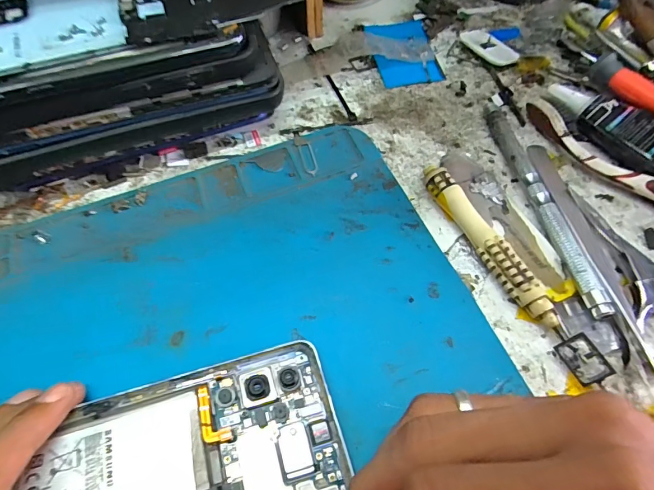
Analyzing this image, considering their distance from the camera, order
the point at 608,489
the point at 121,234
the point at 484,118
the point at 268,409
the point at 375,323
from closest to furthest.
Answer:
1. the point at 608,489
2. the point at 268,409
3. the point at 375,323
4. the point at 121,234
5. the point at 484,118

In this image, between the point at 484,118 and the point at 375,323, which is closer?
the point at 375,323

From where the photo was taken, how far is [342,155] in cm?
23.4

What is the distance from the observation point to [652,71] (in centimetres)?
24.5

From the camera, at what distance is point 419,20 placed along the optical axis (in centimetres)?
29.6

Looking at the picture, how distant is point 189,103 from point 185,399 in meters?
0.143

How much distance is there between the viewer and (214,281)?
0.639 ft

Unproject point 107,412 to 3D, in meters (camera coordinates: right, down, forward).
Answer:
(-0.088, 0.067, 0.158)

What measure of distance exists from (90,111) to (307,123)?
119mm

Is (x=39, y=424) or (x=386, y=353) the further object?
(x=386, y=353)

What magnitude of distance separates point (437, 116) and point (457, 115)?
0.039ft

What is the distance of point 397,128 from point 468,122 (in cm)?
4.2

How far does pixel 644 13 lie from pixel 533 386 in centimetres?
23.0

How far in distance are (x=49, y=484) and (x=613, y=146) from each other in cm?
30.3

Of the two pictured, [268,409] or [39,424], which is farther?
[268,409]

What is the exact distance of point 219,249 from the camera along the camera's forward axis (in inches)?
7.92

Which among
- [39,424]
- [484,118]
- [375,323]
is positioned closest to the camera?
[39,424]

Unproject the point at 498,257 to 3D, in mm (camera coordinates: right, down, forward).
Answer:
(77, 6, 192)

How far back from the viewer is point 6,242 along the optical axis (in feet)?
0.676

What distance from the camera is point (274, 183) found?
22.5cm

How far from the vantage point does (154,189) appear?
0.732ft

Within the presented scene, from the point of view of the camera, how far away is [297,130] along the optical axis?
0.245 m

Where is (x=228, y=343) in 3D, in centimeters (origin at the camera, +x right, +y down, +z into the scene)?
(-4.4, 4.4, 18.1)
